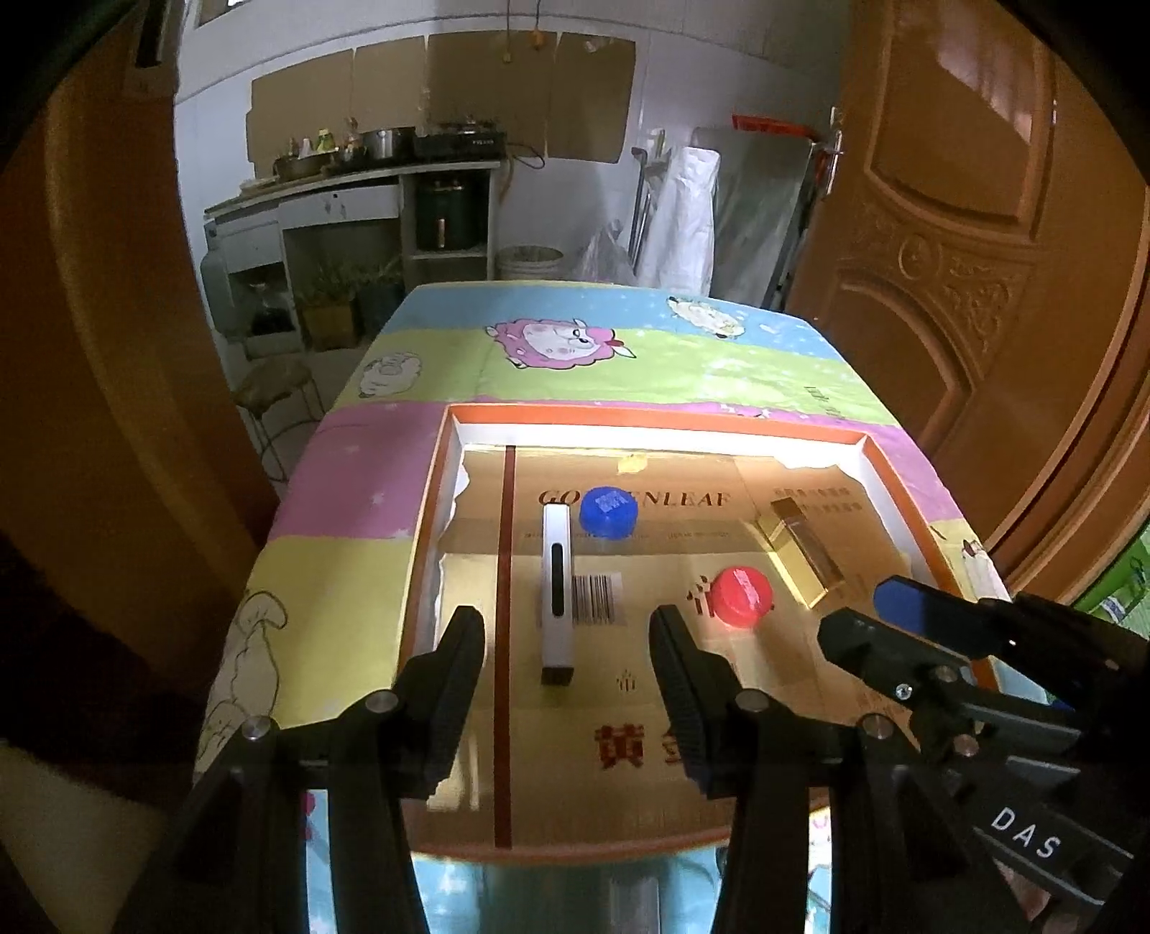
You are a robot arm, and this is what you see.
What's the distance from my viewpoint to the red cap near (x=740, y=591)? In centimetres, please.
approximately 19.3 centimetres
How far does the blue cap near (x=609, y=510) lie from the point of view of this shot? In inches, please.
approximately 8.7 inches
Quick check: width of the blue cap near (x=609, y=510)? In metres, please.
approximately 0.029 metres
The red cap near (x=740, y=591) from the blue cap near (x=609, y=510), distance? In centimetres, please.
approximately 7.6 centimetres
